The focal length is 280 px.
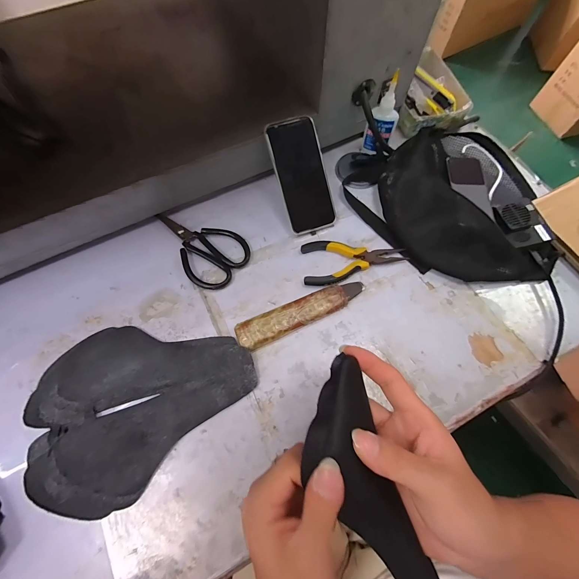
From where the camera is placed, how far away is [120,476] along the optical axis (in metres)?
0.326

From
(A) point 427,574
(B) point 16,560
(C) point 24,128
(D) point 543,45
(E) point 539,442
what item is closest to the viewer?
(A) point 427,574

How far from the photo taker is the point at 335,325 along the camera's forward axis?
0.401 metres

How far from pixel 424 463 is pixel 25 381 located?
47.9 centimetres

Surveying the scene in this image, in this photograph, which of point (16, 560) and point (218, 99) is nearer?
point (16, 560)

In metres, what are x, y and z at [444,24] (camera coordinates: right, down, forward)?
(0.946, -1.622, 1.736)

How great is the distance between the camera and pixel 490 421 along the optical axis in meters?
1.084

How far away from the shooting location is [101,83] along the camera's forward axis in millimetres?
480

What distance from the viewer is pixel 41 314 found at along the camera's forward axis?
414 millimetres

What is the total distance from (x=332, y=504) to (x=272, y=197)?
16.72 inches

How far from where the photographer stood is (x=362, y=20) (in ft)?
1.161

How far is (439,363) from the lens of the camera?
14.97 inches

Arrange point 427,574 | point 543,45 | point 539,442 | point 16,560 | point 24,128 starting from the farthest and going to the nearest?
point 543,45, point 539,442, point 24,128, point 16,560, point 427,574

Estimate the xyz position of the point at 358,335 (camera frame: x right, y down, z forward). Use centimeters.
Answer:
(9.6, 6.3, 39.6)

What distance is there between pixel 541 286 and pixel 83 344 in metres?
0.660

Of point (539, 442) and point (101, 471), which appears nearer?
point (101, 471)

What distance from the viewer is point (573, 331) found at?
0.389 m

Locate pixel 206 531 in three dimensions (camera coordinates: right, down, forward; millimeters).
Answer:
(-91, 264, 312)

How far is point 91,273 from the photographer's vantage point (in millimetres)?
441

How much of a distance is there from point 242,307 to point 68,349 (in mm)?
247

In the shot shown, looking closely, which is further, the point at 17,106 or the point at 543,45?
the point at 543,45

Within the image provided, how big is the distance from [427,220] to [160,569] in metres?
0.542

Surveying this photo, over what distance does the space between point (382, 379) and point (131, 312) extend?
0.354m
